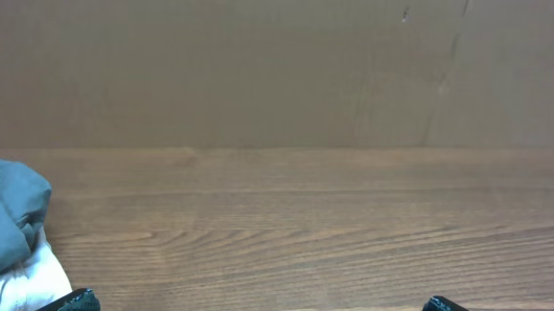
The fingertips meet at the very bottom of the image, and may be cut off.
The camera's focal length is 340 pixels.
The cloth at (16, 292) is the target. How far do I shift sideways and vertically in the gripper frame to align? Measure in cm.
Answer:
You'd move 19.8 centimetres left and 12.2 centimetres down.
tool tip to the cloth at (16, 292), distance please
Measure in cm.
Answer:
26.9 centimetres from the fingertips.
